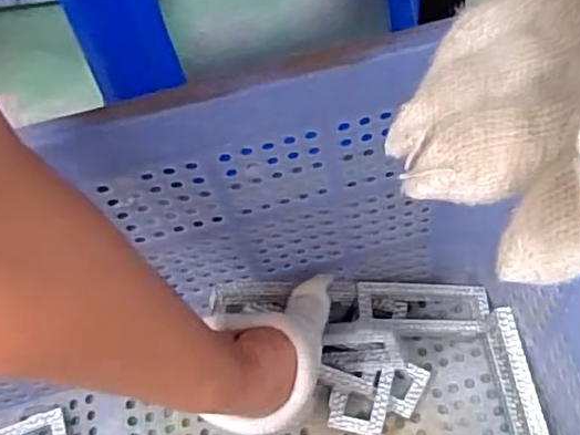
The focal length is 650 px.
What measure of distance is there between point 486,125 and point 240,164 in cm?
23.4

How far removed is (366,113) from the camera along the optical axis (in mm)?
367

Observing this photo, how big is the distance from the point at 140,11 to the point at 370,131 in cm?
23.3

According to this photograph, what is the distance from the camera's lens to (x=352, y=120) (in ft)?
1.211

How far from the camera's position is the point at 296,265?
488 millimetres

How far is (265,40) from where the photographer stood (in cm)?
78.3

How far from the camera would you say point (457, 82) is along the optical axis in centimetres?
17.6

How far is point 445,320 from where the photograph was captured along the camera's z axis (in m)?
0.519

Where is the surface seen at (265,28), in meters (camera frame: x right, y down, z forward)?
(-0.026, -0.222, 0.795)

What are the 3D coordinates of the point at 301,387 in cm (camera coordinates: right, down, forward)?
(0.9, 11.4, 43.1)

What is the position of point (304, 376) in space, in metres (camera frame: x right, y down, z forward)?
(0.011, 0.106, 0.429)

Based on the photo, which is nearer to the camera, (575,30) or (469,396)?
(575,30)

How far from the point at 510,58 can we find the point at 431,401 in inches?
15.31

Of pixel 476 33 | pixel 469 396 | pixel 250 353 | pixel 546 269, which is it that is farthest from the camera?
pixel 469 396

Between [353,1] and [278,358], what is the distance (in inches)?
20.66

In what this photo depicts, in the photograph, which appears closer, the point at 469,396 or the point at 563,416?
the point at 563,416

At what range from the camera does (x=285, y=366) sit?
424 millimetres

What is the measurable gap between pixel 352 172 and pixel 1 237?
8.83 inches

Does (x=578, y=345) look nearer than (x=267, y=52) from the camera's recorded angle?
Yes

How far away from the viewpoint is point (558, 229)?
0.465 feet

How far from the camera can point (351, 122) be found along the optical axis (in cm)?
37.1

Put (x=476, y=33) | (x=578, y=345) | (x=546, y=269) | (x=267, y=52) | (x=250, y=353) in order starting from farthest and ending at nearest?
1. (x=267, y=52)
2. (x=250, y=353)
3. (x=578, y=345)
4. (x=476, y=33)
5. (x=546, y=269)

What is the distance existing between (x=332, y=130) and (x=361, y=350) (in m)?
0.193
